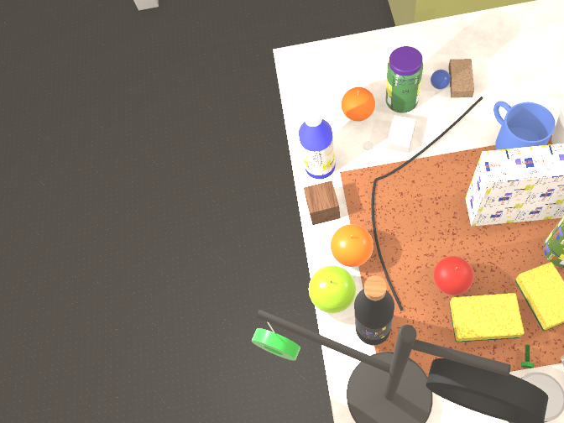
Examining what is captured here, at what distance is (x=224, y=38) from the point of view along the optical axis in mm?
2253

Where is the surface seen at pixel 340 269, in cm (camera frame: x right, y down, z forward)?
(9.9, 9.9, 94.1)

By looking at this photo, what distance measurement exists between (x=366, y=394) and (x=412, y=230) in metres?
0.306

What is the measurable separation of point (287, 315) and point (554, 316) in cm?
95.5

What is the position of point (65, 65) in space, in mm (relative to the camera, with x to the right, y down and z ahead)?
(-874, -587, 2298)

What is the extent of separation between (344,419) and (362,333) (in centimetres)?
14.3

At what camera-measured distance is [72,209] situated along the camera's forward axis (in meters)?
2.000

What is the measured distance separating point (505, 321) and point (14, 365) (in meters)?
1.518

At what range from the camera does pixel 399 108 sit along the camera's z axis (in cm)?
111.7

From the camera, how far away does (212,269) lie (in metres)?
1.830

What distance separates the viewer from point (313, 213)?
1010 mm

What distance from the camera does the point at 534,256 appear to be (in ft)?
3.176

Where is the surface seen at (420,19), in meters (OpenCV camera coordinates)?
(0.461, -0.636, 1.837)

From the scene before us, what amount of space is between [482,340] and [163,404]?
1.075 metres

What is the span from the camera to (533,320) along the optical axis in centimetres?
92.2

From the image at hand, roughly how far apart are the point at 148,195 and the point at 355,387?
4.180 ft

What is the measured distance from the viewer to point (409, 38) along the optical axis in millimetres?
1215

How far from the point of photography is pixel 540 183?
865 millimetres
